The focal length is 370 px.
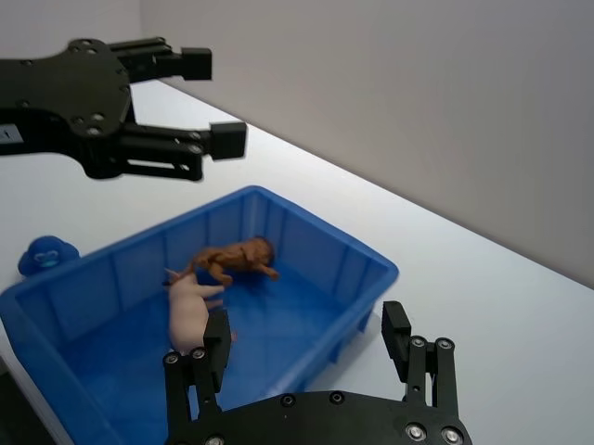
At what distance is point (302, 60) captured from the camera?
1.968 feet

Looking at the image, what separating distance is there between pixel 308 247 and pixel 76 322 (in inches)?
8.27

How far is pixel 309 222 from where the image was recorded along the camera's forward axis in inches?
14.04

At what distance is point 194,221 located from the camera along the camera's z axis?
33.6 cm

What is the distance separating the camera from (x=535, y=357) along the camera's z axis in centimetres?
35.2

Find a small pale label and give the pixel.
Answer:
(8, 134)

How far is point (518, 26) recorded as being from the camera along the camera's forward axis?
411 millimetres

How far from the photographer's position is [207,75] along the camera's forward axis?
24.0 cm

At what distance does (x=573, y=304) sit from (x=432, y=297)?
7.02 inches

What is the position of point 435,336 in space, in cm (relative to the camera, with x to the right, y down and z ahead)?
(13.7, 11.1, 35.5)

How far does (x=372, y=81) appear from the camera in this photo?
1.774 feet

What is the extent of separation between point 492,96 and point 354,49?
0.21 m

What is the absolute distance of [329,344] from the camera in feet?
0.81

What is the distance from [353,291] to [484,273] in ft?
0.66

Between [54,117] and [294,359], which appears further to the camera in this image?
[294,359]

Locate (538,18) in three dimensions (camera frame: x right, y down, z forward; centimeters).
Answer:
(26.8, -22.5, 39.8)

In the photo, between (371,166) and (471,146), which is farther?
(371,166)

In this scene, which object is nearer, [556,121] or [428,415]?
[428,415]
